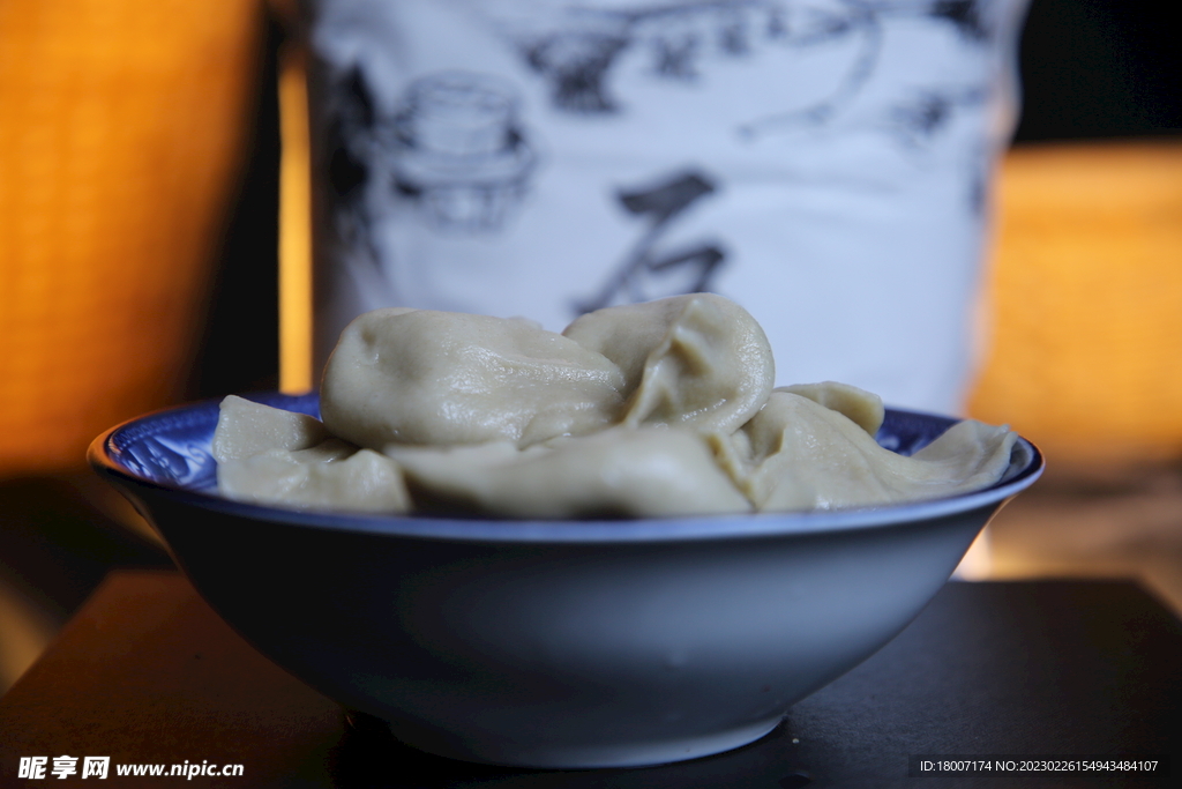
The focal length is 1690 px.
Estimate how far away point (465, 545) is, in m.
0.29
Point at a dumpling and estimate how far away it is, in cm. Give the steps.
Position in the image: (575, 477)
Opposite edges: (408, 477), (724, 477)
Apparent size = 724 - 408 = 316 px
Actual size: about 5.8 cm
Distance from the camera = focal length * actual size / apparent size = 1690 * 5.8 / 316 = 31.0 cm
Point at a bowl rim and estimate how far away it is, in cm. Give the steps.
Position in the image: (576, 533)
Opposite edges: (94, 469), (1023, 490)
Apparent size = sqrt((1023 - 94)^2 + (490 - 469)^2) = 929 px
Actual size: about 16.2 cm
Distance from the camera = focal length * actual size / apparent size = 1690 * 16.2 / 929 = 29.5 cm
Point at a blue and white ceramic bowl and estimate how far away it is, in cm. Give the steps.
Position in the image: (551, 600)
Opposite edges: (196, 586), (905, 622)
Apparent size = sqrt((905 - 196)^2 + (622 - 586)^2) = 710 px
Actual size: about 13.2 cm
Distance from the camera = focal length * actual size / apparent size = 1690 * 13.2 / 710 = 31.4 cm
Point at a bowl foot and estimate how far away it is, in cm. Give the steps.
Position in the image: (565, 750)
Opposite edges: (352, 726), (764, 736)
Apparent size = sqrt((764 - 352)^2 + (736 - 726)^2) = 412 px
Actual size: about 8.3 cm
Distance from the camera = focal length * actual size / apparent size = 1690 * 8.3 / 412 = 34.0 cm
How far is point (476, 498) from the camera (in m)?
0.31
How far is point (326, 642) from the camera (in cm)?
31.8
